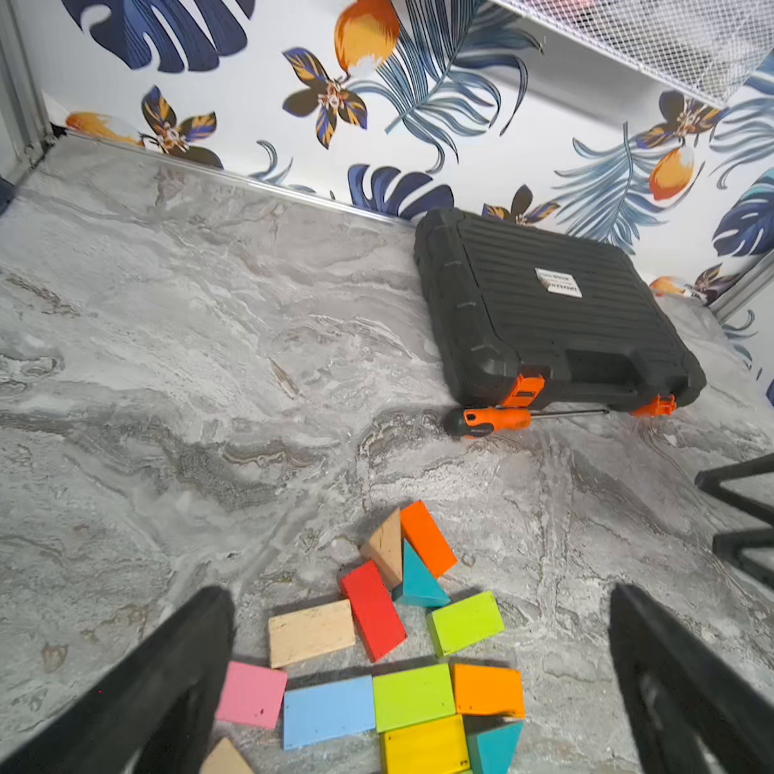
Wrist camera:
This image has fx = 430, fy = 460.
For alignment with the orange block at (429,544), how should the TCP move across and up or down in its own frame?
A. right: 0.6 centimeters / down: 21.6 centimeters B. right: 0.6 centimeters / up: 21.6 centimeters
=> A.
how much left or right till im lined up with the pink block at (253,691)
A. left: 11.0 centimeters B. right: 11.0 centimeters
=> A.
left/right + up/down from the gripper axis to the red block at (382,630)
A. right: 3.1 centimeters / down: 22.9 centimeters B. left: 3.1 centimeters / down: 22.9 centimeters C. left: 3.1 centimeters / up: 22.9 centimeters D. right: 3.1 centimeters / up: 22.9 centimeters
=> B.
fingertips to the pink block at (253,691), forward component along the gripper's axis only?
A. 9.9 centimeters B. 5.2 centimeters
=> A.
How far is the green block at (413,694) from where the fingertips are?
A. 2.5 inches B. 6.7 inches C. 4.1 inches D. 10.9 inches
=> D.
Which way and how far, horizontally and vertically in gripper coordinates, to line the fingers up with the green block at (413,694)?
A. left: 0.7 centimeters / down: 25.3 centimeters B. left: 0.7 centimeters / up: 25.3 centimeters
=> A.
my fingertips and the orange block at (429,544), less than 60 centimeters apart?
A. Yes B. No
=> A.
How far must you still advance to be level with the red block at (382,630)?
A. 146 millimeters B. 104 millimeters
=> A.
